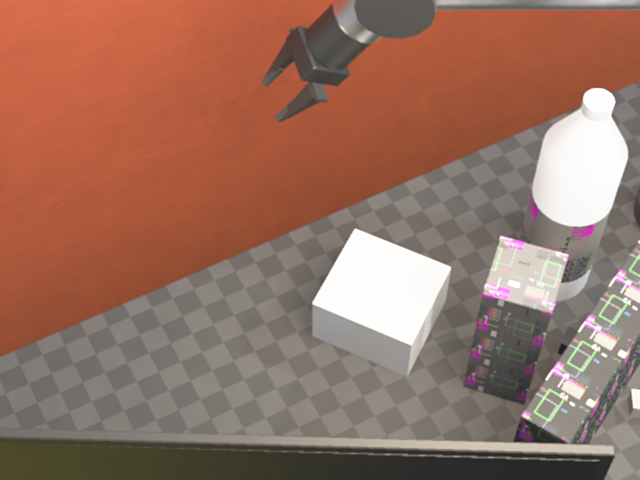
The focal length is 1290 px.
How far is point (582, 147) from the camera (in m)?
1.30
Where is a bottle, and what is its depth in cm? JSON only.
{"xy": [576, 187], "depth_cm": 132.9}
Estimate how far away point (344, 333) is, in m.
1.44
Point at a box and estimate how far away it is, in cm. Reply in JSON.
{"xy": [380, 301], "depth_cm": 142.5}
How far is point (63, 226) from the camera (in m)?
1.85
